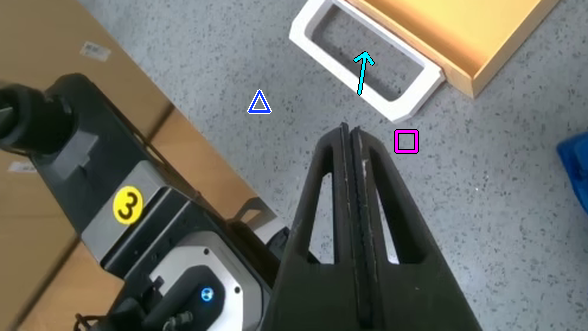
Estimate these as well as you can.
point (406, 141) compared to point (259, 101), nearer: Point (406, 141).
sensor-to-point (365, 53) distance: 15 inches.
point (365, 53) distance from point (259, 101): 5 inches.
